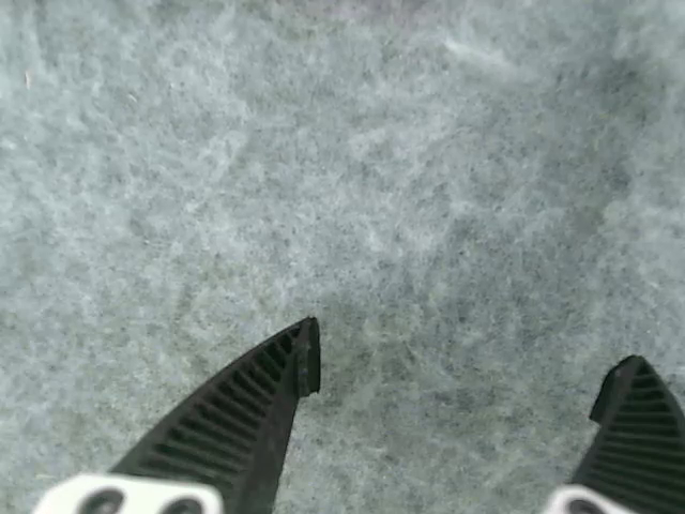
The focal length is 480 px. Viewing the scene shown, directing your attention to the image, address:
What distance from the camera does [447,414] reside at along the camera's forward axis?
0.136 m

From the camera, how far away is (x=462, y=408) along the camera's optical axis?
5.35 inches

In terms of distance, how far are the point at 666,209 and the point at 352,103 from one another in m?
0.092

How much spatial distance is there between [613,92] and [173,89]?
116mm

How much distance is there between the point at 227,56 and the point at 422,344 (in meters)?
0.092

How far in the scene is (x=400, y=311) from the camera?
132 mm

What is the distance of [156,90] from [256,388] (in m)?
0.079

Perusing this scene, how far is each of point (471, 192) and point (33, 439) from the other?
0.439 feet

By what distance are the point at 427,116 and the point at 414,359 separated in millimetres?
66

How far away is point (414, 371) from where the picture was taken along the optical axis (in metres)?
0.134

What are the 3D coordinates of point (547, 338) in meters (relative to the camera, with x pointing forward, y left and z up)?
(0.136, -0.055, -0.023)

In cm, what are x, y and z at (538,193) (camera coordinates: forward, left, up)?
(13.2, -5.1, 1.7)

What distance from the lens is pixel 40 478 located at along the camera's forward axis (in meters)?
0.129

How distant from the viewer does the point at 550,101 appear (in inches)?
5.11

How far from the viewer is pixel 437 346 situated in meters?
0.134

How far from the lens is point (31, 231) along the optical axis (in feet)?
0.404

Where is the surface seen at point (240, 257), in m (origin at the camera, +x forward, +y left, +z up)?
(0.128, 0.030, 0.000)

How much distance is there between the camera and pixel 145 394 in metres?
0.129
